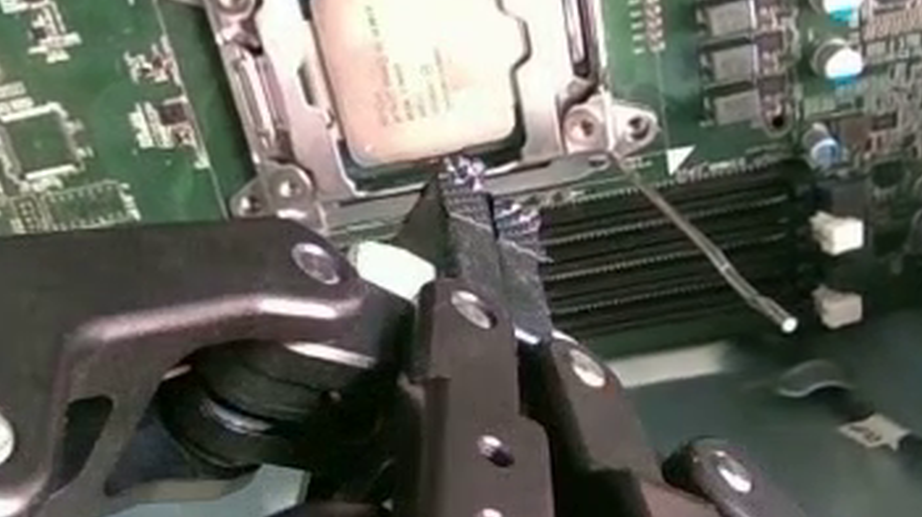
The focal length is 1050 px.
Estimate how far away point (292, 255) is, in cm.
11.2
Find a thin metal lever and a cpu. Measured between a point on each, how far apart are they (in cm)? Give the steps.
Thin metal lever: pixel (707, 240), depth ≈ 25.5 cm
Cpu: pixel (413, 69), depth ≈ 22.9 cm
Difference across the image ≈ 8.1 cm
Depth difference = 25.5 - 22.9 = 2.6 cm
Distance = √(difference across the image² + depth difference²) = √(8.1² + 2.6²) = 8.5 cm
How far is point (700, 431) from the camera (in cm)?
25.0
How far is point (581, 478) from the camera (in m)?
0.104
